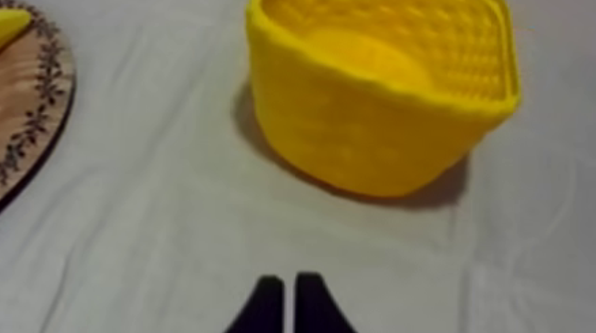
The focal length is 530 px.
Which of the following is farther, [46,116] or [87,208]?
[46,116]

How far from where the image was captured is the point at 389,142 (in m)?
0.314

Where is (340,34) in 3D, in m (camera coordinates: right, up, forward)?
(0.039, 0.123, 0.482)

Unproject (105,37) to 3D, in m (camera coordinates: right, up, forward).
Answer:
(-0.165, 0.112, 0.425)

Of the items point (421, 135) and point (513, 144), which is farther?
point (513, 144)

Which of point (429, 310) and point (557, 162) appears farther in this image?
point (557, 162)

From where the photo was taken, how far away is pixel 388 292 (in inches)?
12.69

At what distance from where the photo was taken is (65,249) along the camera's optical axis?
0.292 meters

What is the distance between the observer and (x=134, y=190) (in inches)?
13.00

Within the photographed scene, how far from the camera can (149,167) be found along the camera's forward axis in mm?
345

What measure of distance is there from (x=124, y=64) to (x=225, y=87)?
0.280 feet

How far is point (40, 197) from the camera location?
1.016ft

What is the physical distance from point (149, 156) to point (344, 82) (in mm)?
148

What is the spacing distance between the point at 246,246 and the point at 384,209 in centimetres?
10.3

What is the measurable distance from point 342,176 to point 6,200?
22.2 cm

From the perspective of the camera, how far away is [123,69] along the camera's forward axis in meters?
0.401

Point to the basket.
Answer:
(383, 68)

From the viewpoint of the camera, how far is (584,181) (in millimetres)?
443
